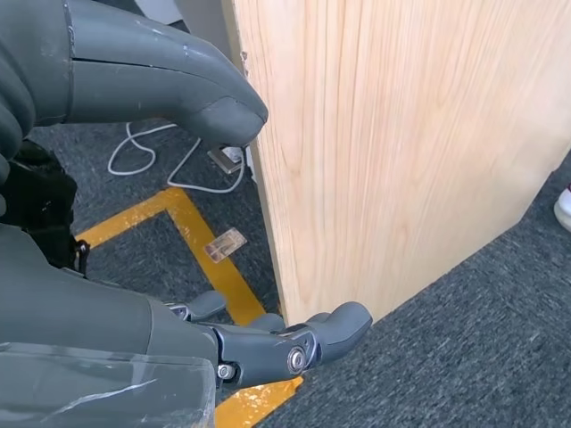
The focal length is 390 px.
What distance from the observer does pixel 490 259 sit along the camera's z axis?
2.612 ft

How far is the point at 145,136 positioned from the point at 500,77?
3.052 ft

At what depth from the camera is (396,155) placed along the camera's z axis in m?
0.376

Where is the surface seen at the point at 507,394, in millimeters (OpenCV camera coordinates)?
(364, 298, 641)

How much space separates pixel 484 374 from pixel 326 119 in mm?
594

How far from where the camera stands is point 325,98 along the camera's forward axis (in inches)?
10.69

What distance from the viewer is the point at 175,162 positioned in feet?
3.328

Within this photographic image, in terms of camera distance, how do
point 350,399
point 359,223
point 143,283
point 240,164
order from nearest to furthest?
1. point 359,223
2. point 350,399
3. point 143,283
4. point 240,164

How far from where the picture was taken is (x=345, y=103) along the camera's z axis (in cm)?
28.7

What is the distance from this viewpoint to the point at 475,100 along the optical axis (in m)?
0.396

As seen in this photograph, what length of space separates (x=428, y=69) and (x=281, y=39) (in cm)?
15.4

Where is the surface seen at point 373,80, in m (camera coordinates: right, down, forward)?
(0.065, -0.099, 0.289)

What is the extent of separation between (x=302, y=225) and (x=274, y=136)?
116 mm

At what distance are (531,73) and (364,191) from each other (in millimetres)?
233

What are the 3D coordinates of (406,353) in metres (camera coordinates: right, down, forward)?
(0.214, 0.248, 0.687)

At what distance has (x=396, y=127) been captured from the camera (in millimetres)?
345

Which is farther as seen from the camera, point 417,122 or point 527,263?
point 527,263

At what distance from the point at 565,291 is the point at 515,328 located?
139mm

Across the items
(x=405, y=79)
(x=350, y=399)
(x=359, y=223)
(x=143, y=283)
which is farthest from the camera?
(x=143, y=283)

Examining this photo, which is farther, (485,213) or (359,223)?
(485,213)

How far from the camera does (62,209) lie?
440 millimetres

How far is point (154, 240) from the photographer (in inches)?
33.96

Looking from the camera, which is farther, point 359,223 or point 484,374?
point 484,374
